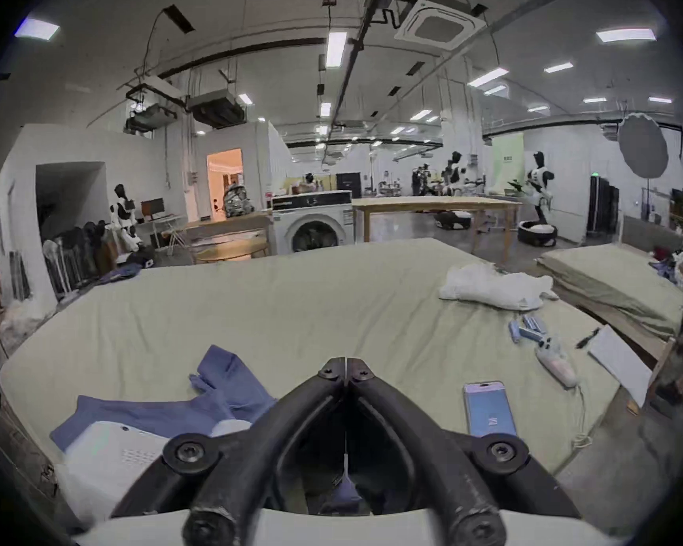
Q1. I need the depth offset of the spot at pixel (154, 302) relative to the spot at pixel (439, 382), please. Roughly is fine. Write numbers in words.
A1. Thirty-two centimetres.

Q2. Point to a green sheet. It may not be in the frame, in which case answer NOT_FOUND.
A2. (294, 307)

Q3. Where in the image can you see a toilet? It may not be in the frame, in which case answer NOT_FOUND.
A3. NOT_FOUND

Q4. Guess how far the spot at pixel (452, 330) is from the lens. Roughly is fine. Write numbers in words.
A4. Forty-five centimetres.

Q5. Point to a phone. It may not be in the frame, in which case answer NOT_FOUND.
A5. (489, 408)

